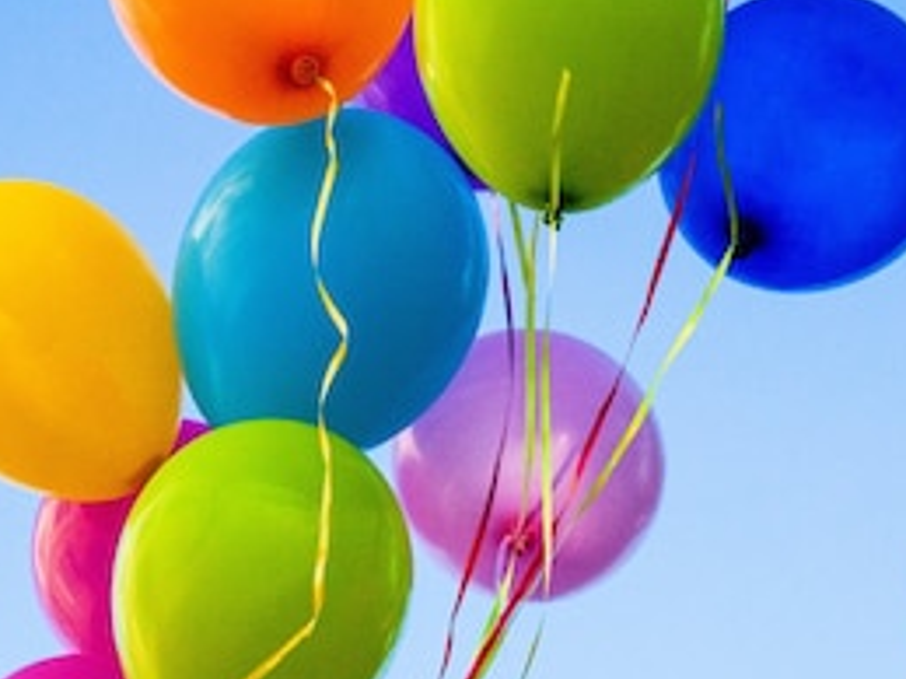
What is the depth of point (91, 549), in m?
2.703
